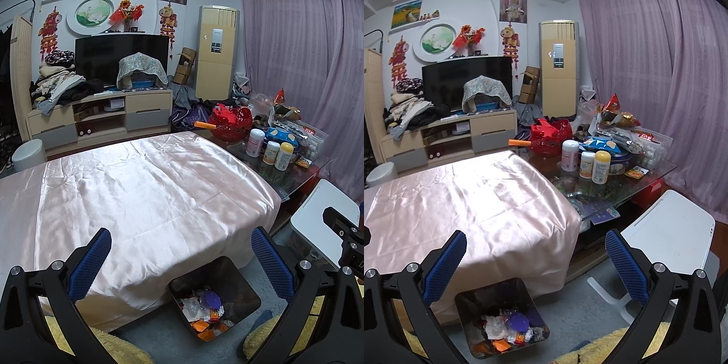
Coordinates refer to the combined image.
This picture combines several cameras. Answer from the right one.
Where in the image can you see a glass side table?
(658, 174)

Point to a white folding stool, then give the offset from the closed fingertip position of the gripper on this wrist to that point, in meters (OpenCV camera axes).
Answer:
[672, 232], offset (0.488, 0.149, 0.372)

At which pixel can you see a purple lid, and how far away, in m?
(518, 321), 0.421 m

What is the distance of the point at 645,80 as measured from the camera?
1298mm

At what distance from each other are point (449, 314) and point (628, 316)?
0.615 metres

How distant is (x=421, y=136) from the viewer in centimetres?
128.2

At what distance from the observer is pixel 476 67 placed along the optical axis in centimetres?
156.6

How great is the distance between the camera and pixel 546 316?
48.9 centimetres

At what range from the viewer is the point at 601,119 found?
732mm

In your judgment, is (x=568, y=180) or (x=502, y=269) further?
(x=568, y=180)

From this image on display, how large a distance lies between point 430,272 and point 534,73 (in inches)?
85.82

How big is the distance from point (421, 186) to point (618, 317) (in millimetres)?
883

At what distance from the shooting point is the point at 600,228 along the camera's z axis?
594 millimetres

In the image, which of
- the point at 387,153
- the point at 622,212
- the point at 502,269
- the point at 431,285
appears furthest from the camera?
the point at 387,153

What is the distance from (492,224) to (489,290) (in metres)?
0.220

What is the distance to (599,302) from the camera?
1.735ft

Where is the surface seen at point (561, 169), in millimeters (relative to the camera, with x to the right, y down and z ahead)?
(58, -48, 647)

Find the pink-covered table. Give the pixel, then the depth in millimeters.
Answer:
[468,201], 448 millimeters

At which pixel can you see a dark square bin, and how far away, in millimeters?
(479,302), 432 millimeters

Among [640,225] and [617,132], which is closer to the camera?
[640,225]

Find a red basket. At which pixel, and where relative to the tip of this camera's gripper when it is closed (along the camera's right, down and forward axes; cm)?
(549, 137), offset (2.1, -20.6, 51.1)

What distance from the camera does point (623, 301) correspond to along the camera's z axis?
467 mm

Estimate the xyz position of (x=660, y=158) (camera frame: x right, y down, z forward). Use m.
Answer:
(0.555, -0.113, 0.693)
